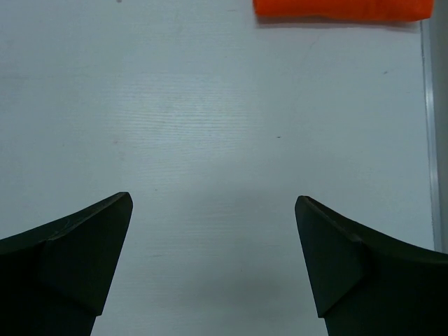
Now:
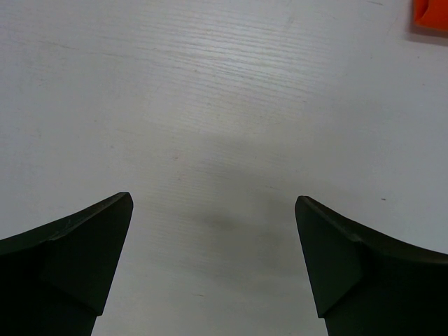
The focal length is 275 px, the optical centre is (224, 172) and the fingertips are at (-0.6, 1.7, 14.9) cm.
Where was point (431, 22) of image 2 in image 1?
[265, 11]
